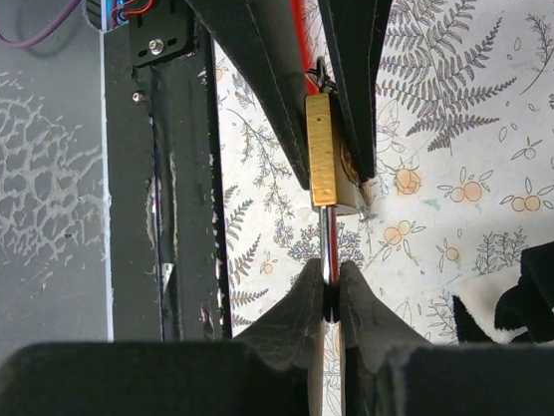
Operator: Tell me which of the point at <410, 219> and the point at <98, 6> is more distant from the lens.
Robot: It's the point at <98, 6>.
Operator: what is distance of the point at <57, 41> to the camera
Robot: 49.8 cm, roughly.
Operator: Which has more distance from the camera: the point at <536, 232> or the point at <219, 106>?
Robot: The more distant is the point at <219, 106>.
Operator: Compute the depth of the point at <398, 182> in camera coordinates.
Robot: About 29.3 cm from the camera.
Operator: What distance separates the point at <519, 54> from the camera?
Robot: The depth is 26.0 cm.
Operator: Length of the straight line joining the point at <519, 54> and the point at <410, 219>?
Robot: I get 12.8 cm.
